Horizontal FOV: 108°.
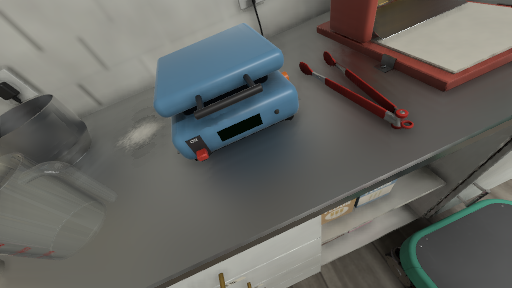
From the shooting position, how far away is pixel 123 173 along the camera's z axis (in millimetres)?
401

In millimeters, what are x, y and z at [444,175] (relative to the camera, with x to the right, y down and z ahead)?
(672, 112, 671)

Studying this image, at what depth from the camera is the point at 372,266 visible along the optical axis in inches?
35.16

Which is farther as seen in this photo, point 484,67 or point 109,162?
point 109,162

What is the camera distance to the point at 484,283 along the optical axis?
0.597 m

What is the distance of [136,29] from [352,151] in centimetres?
64.6

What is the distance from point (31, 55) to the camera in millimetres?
503

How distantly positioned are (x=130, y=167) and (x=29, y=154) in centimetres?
20.8

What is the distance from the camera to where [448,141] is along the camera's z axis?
10.47 inches

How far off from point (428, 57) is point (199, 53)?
1.406 feet

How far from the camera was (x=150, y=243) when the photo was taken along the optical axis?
0.930 ft

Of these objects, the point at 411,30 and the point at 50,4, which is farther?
the point at 50,4

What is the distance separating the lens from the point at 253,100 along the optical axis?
0.321 metres

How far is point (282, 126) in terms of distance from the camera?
369mm

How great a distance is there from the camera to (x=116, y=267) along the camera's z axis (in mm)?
273

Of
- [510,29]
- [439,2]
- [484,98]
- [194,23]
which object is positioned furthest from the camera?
[194,23]

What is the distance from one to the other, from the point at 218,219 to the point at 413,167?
29.1cm

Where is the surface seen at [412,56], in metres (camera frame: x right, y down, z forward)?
(0.303, -0.170, 0.365)

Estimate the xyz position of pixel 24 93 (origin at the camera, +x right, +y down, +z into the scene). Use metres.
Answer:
(-0.669, -0.146, 0.544)

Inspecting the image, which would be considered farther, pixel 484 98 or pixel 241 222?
pixel 484 98

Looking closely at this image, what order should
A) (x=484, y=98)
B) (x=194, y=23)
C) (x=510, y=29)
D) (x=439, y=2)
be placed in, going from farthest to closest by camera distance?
(x=194, y=23) → (x=439, y=2) → (x=510, y=29) → (x=484, y=98)

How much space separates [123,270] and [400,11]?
74.5 cm

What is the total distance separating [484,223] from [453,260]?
7.69 inches
